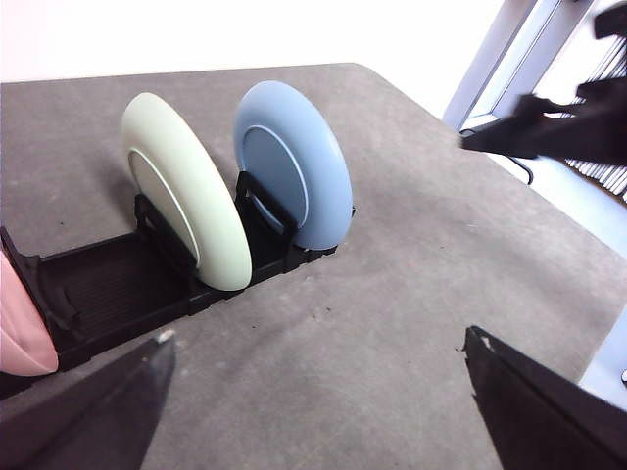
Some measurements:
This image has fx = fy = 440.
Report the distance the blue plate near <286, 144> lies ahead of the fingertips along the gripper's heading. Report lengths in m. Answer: Close to 0.327 meters.
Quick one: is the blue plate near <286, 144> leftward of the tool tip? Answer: yep
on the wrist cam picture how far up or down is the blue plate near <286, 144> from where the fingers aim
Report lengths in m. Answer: Jog 0.003 meters up.
